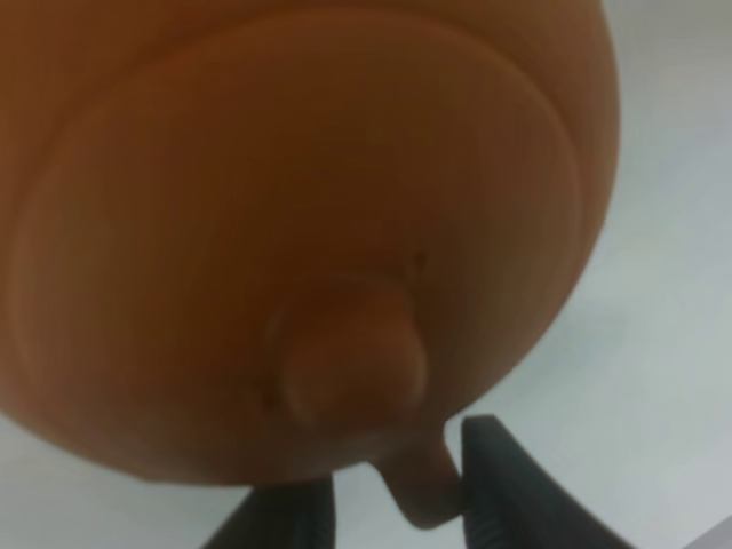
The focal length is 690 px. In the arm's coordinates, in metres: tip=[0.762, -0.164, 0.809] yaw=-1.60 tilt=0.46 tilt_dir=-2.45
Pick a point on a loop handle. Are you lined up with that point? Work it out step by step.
Loop handle: at (418, 492)
Where the gripper would land: (390, 455)
Offset right in the image ≈ 0.000 m
Offset up in the image ≈ 0.007 m (measured parallel to the ground, though from here the point appears below the landing spot)
Image right, in the arm's axes = (cos(yaw), sin(yaw)) = (cos(-1.60), sin(-1.60)) = (-0.029, -1.000)
Image up, in the arm's axes = (-sin(yaw), cos(yaw)) = (1.000, -0.029)
Move = offset right * image right + offset up * image up = 0.000 * (-0.029, -1.000) + 0.007 * (1.000, -0.029) = (0.007, 0.000) m
Target = tip + move = (0.762, -0.164) + (0.007, 0.000) = (0.769, -0.164) m
Distance to move = sqrt(0.007^2 + 0.000^2) = 0.007 m
Lined up (within 0.02 m)? 0.007 < 0.02, so yes
